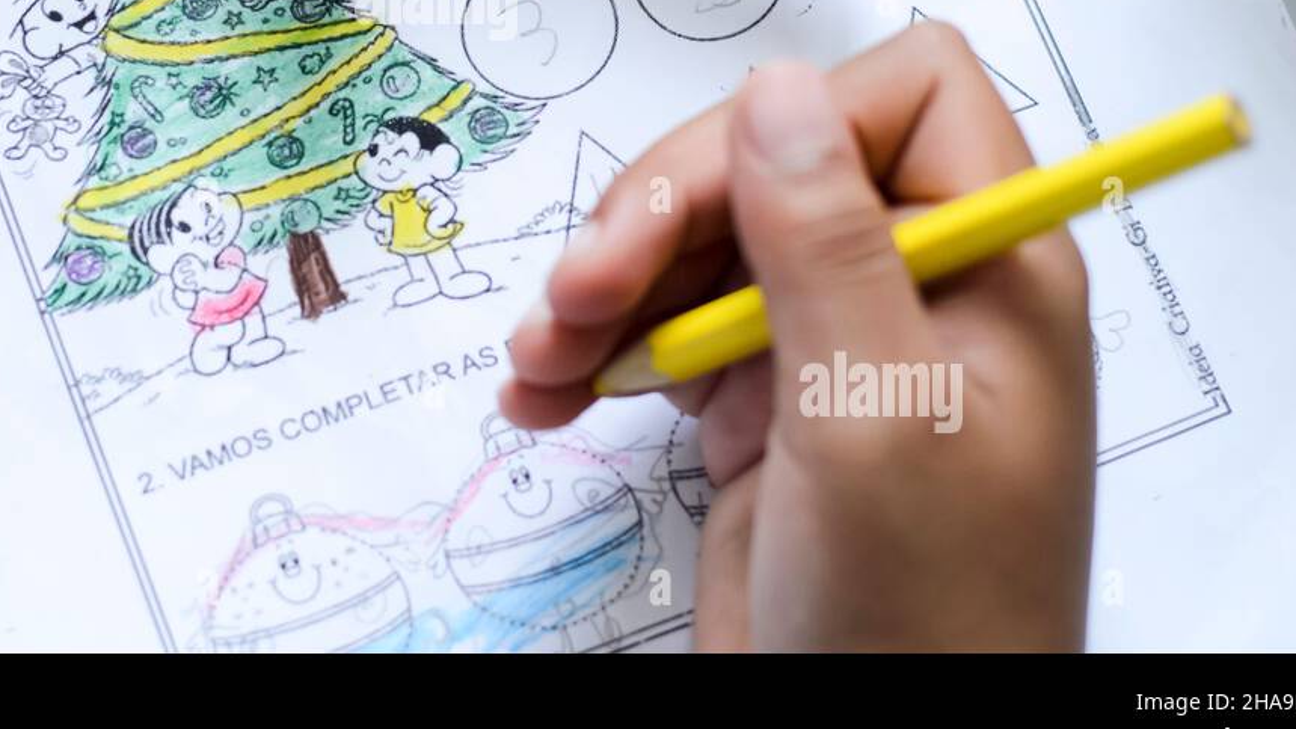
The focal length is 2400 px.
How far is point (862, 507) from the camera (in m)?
0.32
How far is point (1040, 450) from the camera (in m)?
0.33
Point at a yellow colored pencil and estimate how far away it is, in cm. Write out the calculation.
Pixel: (946, 239)
Opposite edges: (593, 387), (1240, 115)
Apparent size = √((1240 - 593)² + (387 - 115)²) = 702 px
Actual size ≈ 9.6 cm
Depth = focal length · actual size / apparent size = 2400 · 9.6 / 702 = 32.8 cm
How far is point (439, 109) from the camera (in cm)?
38.7
